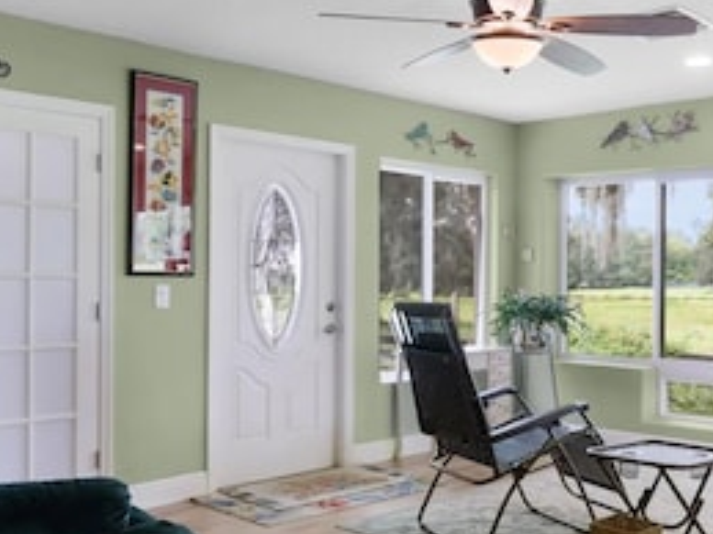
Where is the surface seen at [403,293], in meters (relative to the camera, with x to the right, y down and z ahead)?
(0.35, 0.19, 6.40)

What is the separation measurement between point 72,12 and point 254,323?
1.98 m

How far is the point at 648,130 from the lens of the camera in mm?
6160

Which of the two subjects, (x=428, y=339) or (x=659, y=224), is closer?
(x=428, y=339)

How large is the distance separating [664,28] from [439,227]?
3.62 metres

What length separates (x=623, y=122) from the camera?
630cm

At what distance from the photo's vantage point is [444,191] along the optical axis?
6.72 meters

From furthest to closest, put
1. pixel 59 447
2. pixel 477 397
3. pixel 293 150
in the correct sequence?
pixel 293 150, pixel 59 447, pixel 477 397

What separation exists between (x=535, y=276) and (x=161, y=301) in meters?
3.01

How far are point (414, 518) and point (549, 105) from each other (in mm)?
3221

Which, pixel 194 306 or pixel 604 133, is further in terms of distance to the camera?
pixel 604 133

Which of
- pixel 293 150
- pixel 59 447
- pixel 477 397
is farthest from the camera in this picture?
pixel 293 150

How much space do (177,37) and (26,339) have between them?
169cm

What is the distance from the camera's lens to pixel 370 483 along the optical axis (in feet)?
17.8

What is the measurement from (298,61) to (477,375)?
250cm

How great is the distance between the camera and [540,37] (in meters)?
3.34

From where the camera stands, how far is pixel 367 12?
4269mm

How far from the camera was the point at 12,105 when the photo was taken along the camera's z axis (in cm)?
472

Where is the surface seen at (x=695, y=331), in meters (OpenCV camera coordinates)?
(2.39, 0.46, 6.05)

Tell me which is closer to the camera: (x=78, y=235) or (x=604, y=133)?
(x=78, y=235)

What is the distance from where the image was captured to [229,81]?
5.44m

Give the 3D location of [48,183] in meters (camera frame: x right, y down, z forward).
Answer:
(-1.48, -0.41, 4.82)

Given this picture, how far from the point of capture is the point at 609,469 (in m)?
3.78
